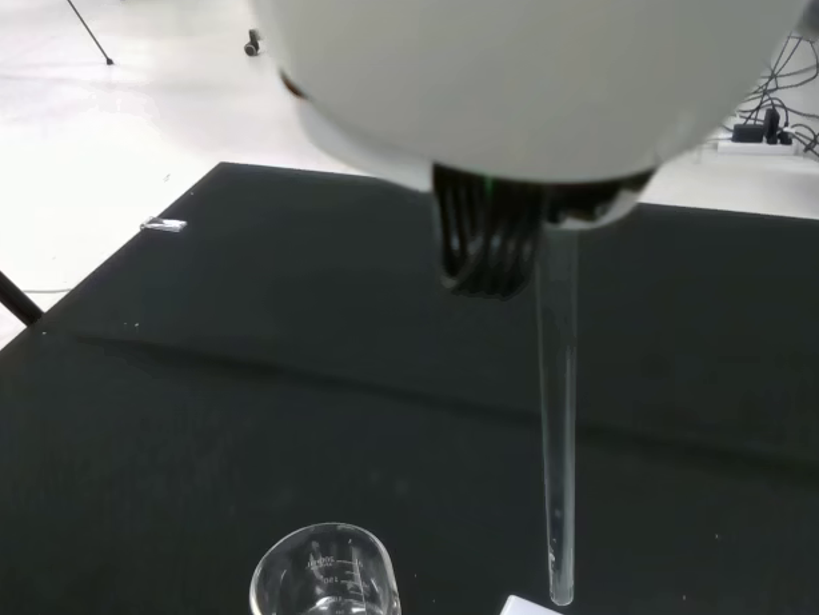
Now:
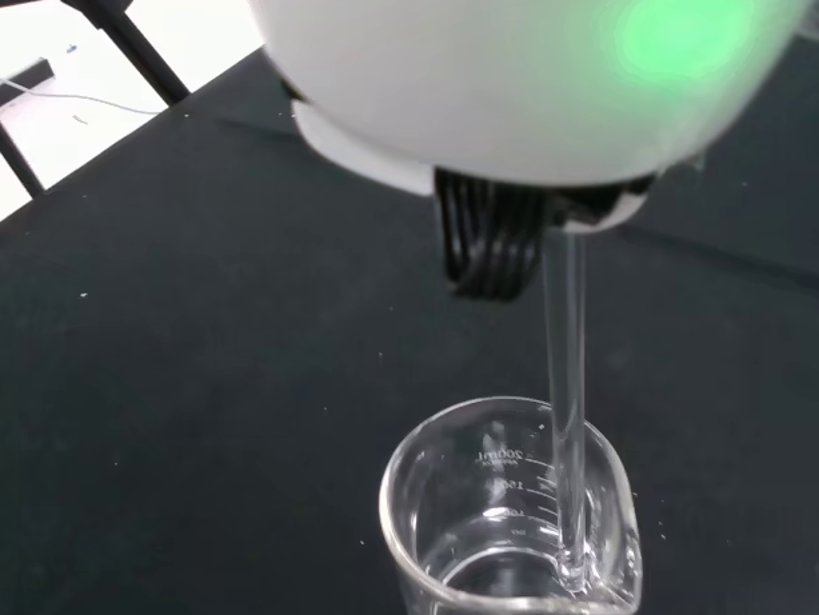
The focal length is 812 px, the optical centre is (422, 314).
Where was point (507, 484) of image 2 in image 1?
[328, 580]
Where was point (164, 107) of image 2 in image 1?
[23, 327]
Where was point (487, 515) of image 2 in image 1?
[318, 604]
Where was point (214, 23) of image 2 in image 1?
[16, 200]
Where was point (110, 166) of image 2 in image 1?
out of view
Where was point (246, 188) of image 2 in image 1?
[106, 391]
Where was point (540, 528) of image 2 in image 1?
[353, 608]
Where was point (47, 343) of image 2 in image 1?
out of view
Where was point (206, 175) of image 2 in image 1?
[70, 383]
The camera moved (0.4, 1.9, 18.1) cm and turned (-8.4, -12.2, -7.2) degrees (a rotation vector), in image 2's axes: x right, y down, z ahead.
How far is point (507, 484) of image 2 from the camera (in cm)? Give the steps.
In image 1: (328, 580)
Lens distortion: small
Without the rotation = (328, 580) rotated by (8.4, 12.2, 7.2) degrees = (478, 450)
Shift in y = 450 − 484 = -34 px
Pixels from centre = 450 − 314 = 136 px
Depth = (focal length × move down − pixels from centre × move ahead) / shift = (812 × 1.9 − 136 × 18.1) / (-34) = (1542.8 − 2461.6) / (-34) = -918.8 / (-34) = 27.0 cm
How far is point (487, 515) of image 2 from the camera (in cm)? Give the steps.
In image 1: (318, 604)
Lens distortion: small
Without the rotation = (318, 604) rotated by (8.4, 12.2, 7.2) degrees = (466, 470)
Shift in y = 470 − 515 = -45 px
Pixels from centre = 470 − 314 = 156 px
Depth = (focal length × move down − pixels from centre × move ahead) / shift = (812 × 1.9 − 156 × 18.1) / (-45) = (1542.8 − 2823.6) / (-45) = -1280.8 / (-45) = 28.5 cm
